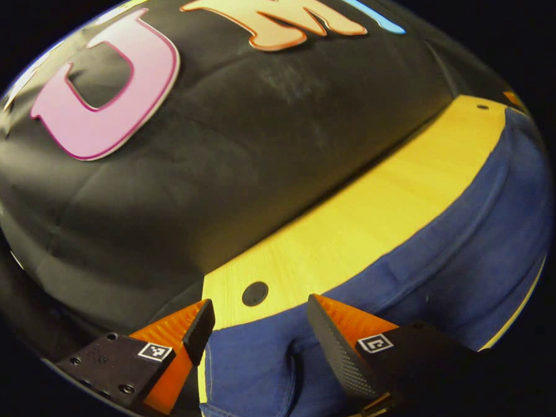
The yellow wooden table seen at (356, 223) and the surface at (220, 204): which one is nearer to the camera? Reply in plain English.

It's the yellow wooden table seen at (356, 223).

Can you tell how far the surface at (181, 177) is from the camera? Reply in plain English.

Roughly 37.8 cm.

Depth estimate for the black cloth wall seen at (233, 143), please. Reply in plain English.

It's about 37.6 cm away.

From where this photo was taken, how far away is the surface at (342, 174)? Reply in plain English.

I'd say 50.4 cm.

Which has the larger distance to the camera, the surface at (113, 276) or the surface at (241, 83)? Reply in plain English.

The surface at (113, 276) is further.

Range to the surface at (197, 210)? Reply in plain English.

Depth: 43.4 cm.

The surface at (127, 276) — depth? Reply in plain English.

The camera is 42.4 cm from the surface at (127, 276).

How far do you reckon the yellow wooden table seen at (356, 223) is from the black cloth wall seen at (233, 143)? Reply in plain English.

About 31.3 cm apart.

